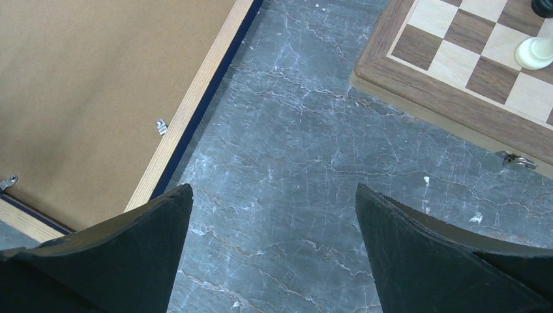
Operator: Compared with the point at (467,87), is the point at (192,21) closer to the camera? Yes or no?
Robot: No.
Operator: how far between the point at (535,124) and the point at (51,235)
Robot: 0.390m.
Operator: Length of the straight line joining the point at (192,21) and the point at (467,87)?
Robot: 0.241m.
Operator: The point at (51,122) to the point at (264,295), how far?
Robot: 0.246m.
Operator: Between the point at (51,122) and the point at (535,124), which is nearer the lens?
Robot: The point at (535,124).
